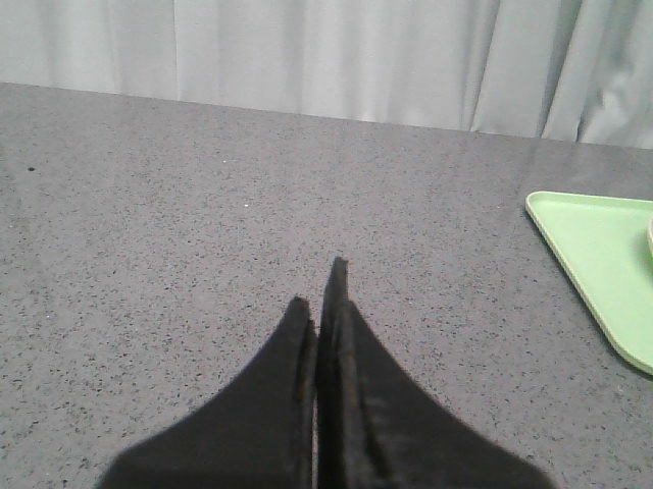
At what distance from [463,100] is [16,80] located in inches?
26.00

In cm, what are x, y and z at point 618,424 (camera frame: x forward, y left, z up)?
(33.2, -19.2, -13.4)

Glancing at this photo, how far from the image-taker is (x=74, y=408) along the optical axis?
30.4cm

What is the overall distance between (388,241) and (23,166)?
1.303ft

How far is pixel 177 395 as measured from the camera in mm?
318

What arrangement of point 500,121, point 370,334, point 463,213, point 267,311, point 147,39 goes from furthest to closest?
point 500,121 > point 147,39 > point 463,213 > point 267,311 > point 370,334

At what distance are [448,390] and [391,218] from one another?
0.219 metres

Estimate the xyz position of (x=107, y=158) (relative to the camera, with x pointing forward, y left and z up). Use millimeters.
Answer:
(576, 251, 73)

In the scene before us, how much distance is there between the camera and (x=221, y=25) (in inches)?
27.42

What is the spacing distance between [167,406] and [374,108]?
552 millimetres

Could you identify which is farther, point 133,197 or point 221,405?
point 133,197

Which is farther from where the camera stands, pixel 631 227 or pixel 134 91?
pixel 134 91

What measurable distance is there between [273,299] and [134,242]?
0.143m

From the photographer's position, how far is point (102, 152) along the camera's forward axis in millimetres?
587

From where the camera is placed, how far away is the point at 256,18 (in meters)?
0.691

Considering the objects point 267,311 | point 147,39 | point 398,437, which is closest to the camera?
point 398,437

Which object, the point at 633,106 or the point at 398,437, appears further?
the point at 633,106

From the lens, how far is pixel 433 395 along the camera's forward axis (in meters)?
0.335

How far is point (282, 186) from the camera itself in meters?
0.561

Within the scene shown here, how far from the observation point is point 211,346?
1.163 ft

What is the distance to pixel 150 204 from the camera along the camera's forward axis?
504 mm

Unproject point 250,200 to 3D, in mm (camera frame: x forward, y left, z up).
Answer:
(528, 81, 23)

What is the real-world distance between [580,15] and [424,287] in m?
0.482
